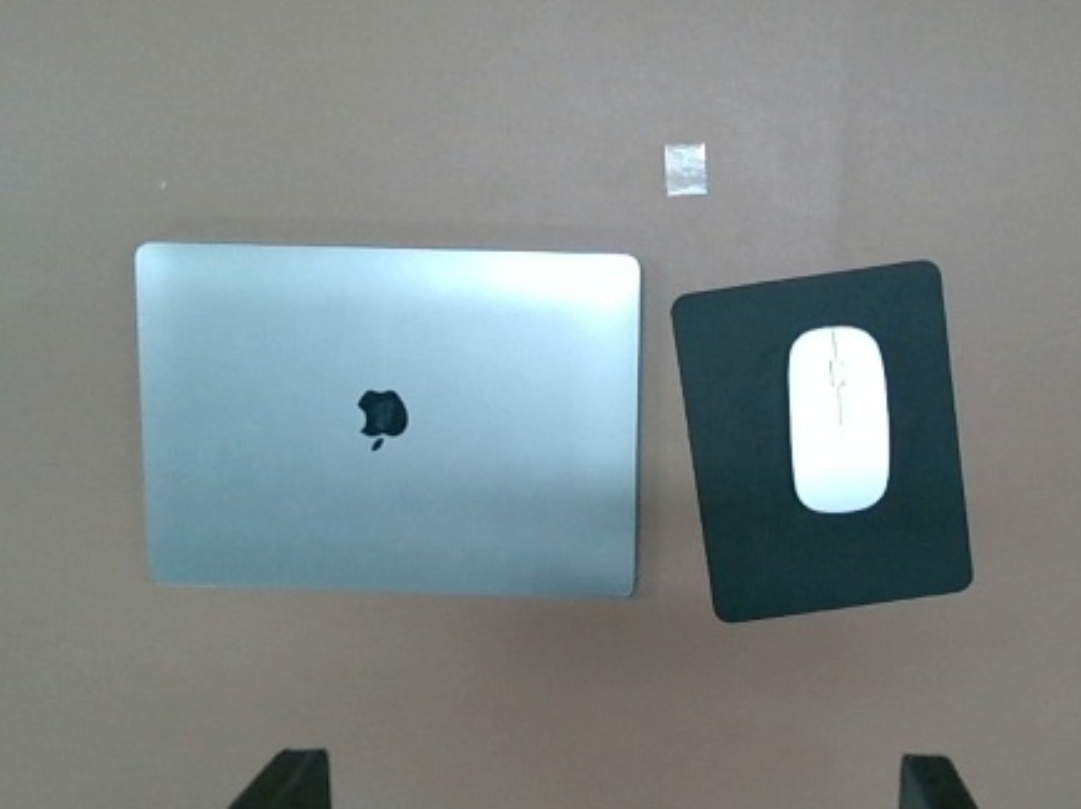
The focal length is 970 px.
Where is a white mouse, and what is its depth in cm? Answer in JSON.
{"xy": [833, 364], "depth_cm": 58.5}
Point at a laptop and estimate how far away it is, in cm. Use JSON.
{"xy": [379, 419], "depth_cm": 58.4}
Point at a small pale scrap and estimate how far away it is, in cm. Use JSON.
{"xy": [683, 158], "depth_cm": 57.3}
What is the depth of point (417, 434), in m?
0.585
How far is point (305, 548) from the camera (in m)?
0.598
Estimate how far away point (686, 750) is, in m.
0.619
